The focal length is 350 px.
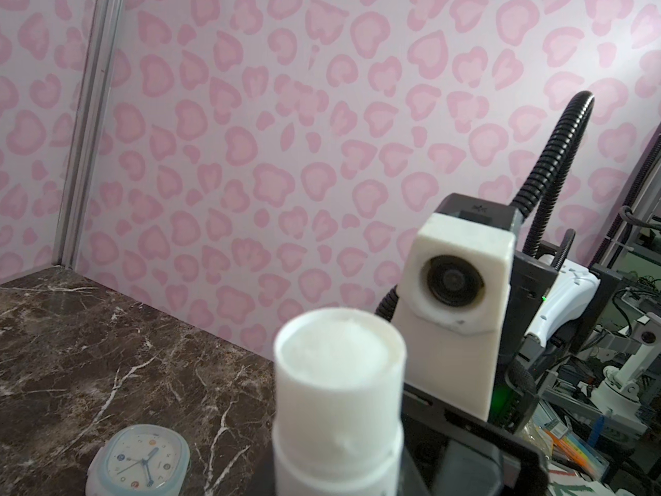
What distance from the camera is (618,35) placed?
0.60 m

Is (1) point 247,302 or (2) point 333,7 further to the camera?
(1) point 247,302

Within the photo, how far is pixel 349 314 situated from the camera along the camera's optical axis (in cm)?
6.9

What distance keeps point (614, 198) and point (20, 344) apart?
102.5cm

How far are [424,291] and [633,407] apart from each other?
136.6cm

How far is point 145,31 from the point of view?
2.206 feet

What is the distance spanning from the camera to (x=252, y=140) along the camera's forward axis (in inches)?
27.50

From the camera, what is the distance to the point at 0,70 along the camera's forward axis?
531 millimetres

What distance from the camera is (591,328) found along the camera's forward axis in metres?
0.35

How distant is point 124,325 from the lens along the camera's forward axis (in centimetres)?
64.0

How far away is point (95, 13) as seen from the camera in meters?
0.64

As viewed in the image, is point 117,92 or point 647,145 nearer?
point 647,145

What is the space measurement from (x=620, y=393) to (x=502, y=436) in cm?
129.4

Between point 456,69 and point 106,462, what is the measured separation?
2.479 ft

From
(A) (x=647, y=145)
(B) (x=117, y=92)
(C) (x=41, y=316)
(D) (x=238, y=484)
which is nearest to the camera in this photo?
(D) (x=238, y=484)

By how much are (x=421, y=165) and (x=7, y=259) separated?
2.596 ft

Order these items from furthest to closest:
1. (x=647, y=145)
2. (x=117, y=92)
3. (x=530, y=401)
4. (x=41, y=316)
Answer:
(x=117, y=92), (x=647, y=145), (x=41, y=316), (x=530, y=401)

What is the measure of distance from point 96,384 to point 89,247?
1.241 ft

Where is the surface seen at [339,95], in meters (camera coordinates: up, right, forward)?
(0.270, 0.018, 0.667)

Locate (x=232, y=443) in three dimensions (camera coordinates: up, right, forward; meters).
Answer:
(-0.267, -0.143, 0.508)

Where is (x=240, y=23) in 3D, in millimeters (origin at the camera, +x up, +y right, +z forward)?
(390, -167, 656)

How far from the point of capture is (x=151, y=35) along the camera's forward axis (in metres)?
0.67
